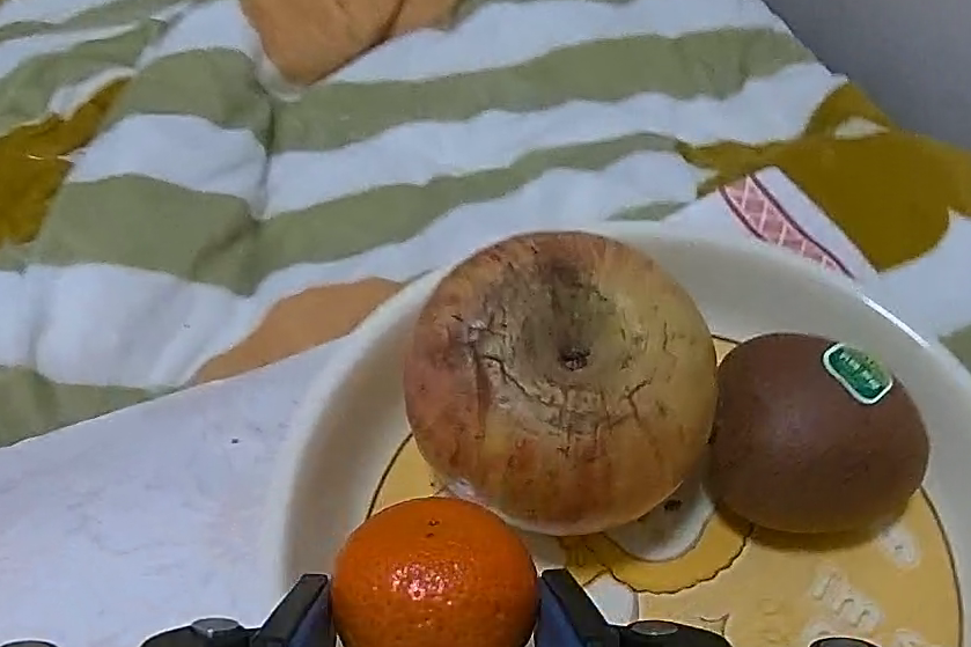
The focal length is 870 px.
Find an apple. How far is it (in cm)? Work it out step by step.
Pixel: (556, 361)
Opposite edges: (404, 383), (715, 383)
Apparent span = 715 − 404 = 311 px
Actual span ≈ 7.1 cm
Depth = focal length × actual span / apparent span = 870 × 7.1 / 311 = 19.9 cm
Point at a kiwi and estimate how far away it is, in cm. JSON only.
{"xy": [819, 440], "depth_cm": 19.6}
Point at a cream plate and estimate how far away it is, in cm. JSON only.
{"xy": [955, 586], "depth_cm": 20.7}
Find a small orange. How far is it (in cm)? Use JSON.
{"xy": [434, 596], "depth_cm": 13.7}
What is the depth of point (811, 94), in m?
0.613
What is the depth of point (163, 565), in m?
0.221
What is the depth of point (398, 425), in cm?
22.7
